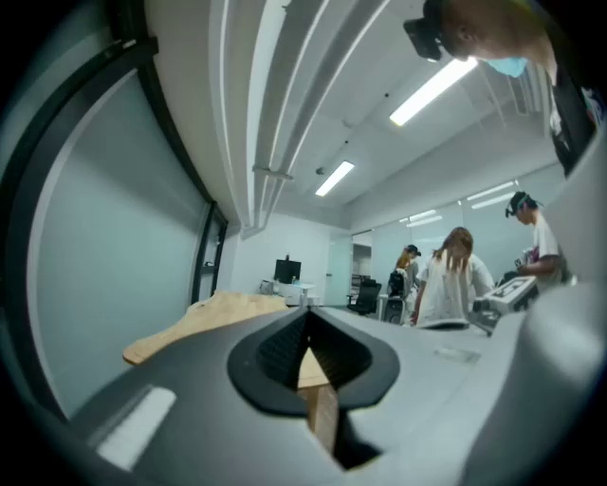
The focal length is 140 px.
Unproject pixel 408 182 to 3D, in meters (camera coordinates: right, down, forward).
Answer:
(2.332, -1.273, 2.747)

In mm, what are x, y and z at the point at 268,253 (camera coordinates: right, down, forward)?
(-961, 400, 3650)

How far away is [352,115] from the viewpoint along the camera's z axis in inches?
68.80

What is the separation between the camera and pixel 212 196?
4.925ft

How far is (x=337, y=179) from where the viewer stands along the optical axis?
8.820 feet

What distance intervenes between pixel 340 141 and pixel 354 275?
3881mm

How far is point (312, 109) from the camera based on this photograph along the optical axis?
2.337 ft

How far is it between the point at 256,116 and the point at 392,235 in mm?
3446

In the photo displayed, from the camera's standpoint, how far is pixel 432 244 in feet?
7.19

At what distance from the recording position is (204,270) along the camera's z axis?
1.74m

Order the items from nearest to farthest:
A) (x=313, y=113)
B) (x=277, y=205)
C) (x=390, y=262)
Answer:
(x=313, y=113) → (x=390, y=262) → (x=277, y=205)

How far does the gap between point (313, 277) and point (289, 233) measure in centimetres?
142.6

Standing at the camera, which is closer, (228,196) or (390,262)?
(228,196)

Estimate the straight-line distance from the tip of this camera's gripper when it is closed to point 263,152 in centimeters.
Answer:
130.8

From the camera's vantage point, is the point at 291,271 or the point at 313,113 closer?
the point at 313,113

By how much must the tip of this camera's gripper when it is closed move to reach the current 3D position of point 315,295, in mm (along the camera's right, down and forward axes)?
(256, 1536, 3711)

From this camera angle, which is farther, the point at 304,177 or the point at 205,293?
the point at 304,177

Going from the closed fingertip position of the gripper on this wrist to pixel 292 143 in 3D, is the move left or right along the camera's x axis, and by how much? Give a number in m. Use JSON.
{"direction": "left", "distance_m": 0.112}

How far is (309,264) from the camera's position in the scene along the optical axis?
4.01m

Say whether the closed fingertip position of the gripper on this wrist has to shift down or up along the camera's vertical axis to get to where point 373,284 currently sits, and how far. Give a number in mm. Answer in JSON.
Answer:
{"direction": "down", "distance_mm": 1003}

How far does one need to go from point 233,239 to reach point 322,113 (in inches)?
102.07

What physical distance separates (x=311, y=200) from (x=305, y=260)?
6.115ft

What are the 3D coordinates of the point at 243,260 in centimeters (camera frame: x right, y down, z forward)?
(-155.7, 54.9, 338.4)

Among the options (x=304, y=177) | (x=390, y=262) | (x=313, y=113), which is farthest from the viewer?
(x=304, y=177)

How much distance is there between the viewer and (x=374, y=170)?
2.96 metres

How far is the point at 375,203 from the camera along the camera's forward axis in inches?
147.20

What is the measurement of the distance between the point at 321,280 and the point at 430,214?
10.391 feet
